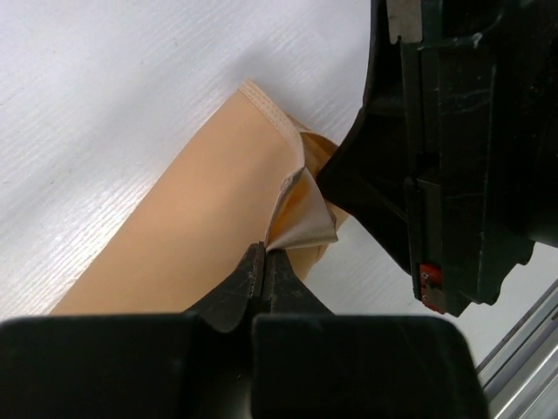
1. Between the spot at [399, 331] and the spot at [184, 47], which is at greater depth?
spot at [184, 47]
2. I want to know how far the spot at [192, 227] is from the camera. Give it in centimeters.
17.3
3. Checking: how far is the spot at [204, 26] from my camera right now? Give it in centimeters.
18.4
